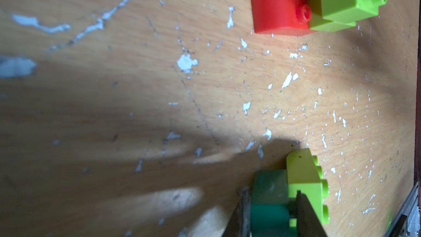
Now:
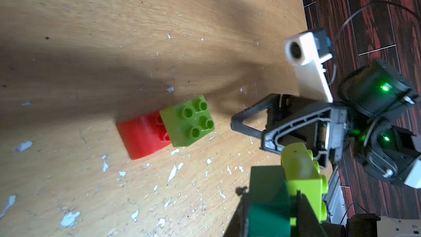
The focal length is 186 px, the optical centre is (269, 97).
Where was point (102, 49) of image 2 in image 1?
out of view
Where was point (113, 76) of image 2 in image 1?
out of view
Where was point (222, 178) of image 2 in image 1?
[327, 121]
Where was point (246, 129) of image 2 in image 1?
moved
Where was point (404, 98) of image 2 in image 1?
moved
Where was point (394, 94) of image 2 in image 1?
moved
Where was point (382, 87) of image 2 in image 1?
moved
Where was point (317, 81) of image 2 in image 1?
moved
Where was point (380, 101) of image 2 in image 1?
moved
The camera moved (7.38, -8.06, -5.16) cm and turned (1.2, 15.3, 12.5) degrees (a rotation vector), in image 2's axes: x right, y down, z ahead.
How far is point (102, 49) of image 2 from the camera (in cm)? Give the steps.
Match in image 1: out of view, so can't triangulate
Depth ≈ 15.7 cm
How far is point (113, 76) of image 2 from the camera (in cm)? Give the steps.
Match in image 1: out of view, so can't triangulate
Depth ≈ 16.0 cm
